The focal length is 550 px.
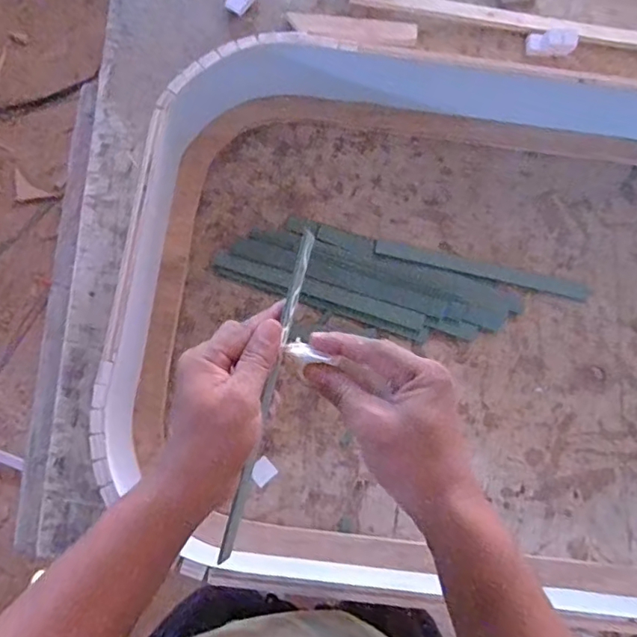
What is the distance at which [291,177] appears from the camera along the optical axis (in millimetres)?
657

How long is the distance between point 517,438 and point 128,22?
2.225 feet

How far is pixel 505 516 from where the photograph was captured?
57.9cm

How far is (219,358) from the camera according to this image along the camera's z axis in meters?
0.388

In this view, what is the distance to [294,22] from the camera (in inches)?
27.25

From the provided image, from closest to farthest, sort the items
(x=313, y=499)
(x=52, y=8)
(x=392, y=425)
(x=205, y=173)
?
(x=392, y=425)
(x=313, y=499)
(x=205, y=173)
(x=52, y=8)

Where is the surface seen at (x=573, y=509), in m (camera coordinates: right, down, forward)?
(0.270, 0.202, 0.585)

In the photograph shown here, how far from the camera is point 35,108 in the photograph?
152.9cm

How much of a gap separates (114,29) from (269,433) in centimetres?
52.7

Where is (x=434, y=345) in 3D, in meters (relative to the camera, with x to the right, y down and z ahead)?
(0.130, 0.030, 0.619)

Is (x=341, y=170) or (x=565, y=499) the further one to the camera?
(x=341, y=170)

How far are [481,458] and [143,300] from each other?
15.53 inches

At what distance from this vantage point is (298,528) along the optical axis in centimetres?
57.1

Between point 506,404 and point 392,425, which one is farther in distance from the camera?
point 506,404

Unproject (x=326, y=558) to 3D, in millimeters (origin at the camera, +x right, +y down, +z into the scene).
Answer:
(8, 236, 542)

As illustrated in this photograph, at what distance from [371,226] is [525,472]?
32.1 centimetres

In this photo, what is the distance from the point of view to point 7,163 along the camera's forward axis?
1.481 metres

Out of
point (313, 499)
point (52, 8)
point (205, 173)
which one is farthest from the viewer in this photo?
point (52, 8)

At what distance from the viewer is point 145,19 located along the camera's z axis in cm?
69.1

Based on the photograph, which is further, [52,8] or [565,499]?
[52,8]

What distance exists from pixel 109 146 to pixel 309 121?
241 mm

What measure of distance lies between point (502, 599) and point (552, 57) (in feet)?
2.105

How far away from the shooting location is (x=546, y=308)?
631 millimetres
